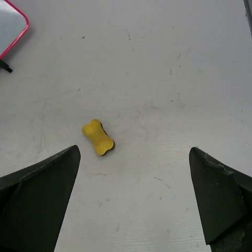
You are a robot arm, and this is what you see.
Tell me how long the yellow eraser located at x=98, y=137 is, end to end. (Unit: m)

0.068 m.

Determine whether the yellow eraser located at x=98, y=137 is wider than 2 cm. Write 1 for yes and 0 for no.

1

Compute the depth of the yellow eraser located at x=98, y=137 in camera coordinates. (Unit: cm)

40.1 cm.

